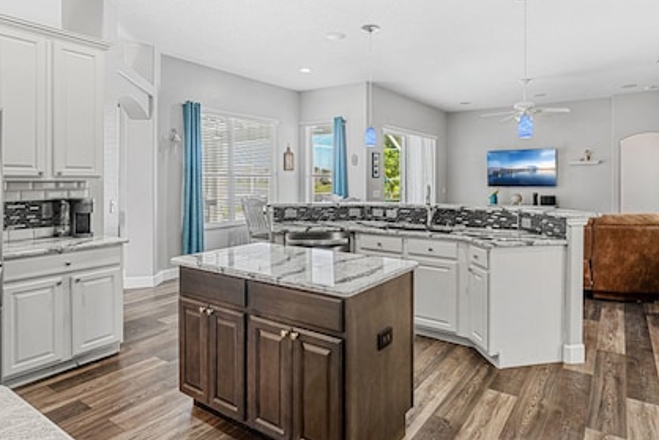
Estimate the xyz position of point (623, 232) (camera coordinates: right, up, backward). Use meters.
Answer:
(3.22, -0.14, -4.31)

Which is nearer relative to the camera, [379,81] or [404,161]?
[379,81]

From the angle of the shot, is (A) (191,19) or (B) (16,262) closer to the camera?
(B) (16,262)

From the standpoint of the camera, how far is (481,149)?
9038mm

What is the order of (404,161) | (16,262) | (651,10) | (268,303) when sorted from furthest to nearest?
(404,161), (651,10), (16,262), (268,303)

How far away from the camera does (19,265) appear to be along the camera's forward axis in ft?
9.79

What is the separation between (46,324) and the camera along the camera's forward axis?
3.14m

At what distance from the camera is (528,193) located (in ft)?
27.9

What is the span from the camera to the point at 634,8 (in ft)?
11.5

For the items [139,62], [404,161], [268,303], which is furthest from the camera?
[404,161]

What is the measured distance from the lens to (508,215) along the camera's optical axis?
348 cm

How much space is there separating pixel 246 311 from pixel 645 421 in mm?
2311

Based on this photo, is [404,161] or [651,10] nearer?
[651,10]

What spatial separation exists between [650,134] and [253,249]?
787cm

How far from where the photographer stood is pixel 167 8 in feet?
12.9

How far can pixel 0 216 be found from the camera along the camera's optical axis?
2.79m

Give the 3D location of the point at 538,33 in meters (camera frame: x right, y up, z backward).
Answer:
(2.28, 2.03, -4.22)

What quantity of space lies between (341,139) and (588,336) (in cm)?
448

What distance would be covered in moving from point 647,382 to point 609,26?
341 cm

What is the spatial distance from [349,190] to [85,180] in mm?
3947

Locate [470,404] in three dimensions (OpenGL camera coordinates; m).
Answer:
(0.89, -1.13, -2.62)

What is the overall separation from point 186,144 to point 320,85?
2479 mm

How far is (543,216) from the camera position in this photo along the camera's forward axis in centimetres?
317
